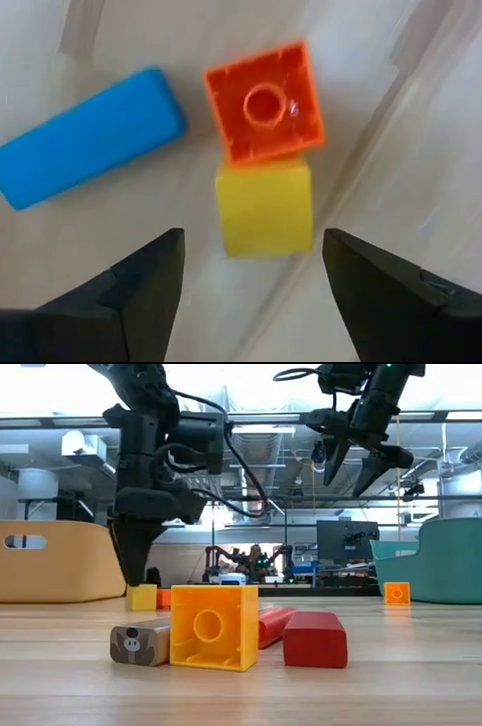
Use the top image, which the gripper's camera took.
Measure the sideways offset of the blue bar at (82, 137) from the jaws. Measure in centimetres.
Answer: 6.1 left
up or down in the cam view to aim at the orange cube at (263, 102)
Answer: up
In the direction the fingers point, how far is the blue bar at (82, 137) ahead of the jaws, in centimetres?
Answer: 1.6
